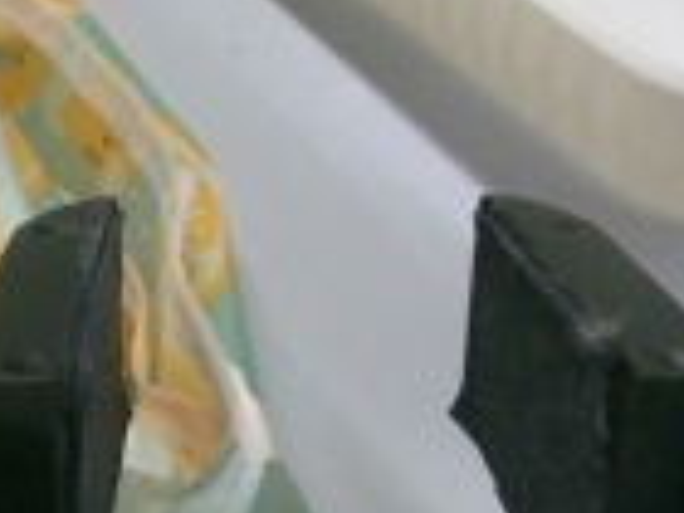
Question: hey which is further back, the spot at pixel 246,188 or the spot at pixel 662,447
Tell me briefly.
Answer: The spot at pixel 246,188, by depth.

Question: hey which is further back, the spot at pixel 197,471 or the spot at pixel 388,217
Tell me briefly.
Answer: The spot at pixel 388,217, by depth.

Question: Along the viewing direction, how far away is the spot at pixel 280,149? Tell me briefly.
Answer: It's about 19.6 cm away.

